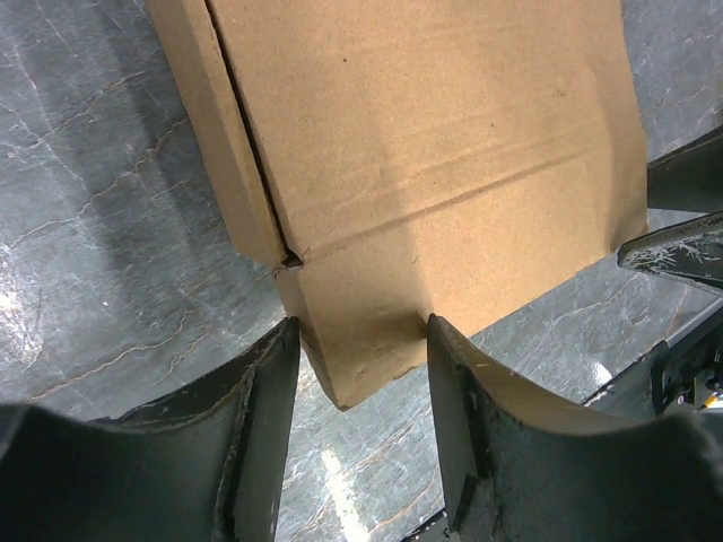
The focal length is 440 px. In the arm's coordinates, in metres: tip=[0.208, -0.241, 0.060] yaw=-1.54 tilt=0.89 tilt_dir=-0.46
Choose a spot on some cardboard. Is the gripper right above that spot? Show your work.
Cardboard: pixel (447, 147)
Going straight down, the gripper lands at: (361, 329)
Offset right in the image: about 0.028 m
Offset up in the image: about 0.061 m
Image right, in the arm's axes = (cos(yaw), sin(yaw)) = (cos(-1.54), sin(-1.54)) = (0.031, -1.000)
Image up, in the arm's axes = (-sin(yaw), cos(yaw)) = (1.000, 0.031)
Move = offset right * image right + offset up * image up = 0.028 * (0.031, -1.000) + 0.061 * (1.000, 0.031) = (0.062, -0.026) m
Goal = tip + move = (0.208, -0.241) + (0.062, -0.026) = (0.270, -0.267) m
Length of the move = sqrt(0.062^2 + (-0.026)^2) = 0.067 m
Lined up (within 0.02 m)? 0.067 >= 0.02, so no
